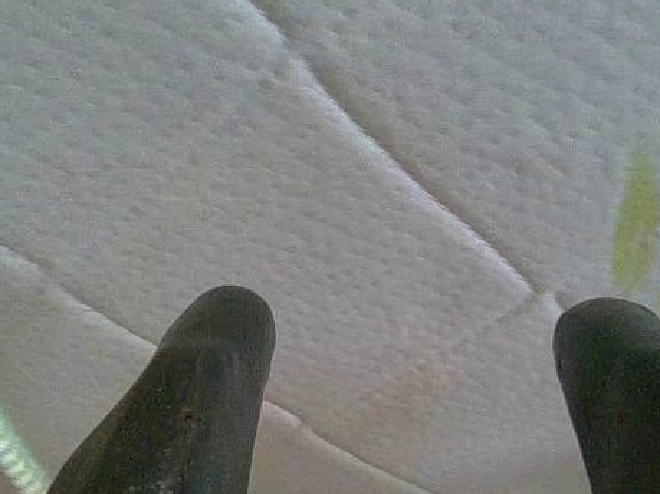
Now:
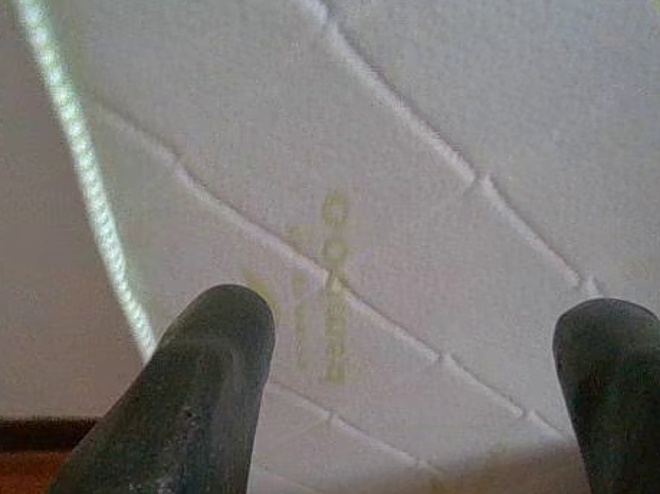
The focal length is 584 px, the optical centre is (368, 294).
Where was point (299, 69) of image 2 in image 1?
hidden
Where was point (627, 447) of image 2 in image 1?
on the gripper
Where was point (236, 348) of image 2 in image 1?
on the gripper
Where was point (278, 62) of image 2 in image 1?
hidden
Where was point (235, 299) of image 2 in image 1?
on the gripper
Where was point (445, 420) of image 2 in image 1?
out of view
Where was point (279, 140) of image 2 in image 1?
out of view
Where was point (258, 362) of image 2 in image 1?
on the gripper
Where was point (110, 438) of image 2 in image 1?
on the gripper
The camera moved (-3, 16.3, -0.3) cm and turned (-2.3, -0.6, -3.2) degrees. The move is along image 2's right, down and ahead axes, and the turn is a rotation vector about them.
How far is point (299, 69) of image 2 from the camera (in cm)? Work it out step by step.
Match in image 1: hidden, so can't triangulate
Depth ≈ 25.0 cm
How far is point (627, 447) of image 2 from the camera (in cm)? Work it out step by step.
Match in image 1: it moves with the camera, so can't triangulate
Depth ≈ 7.6 cm
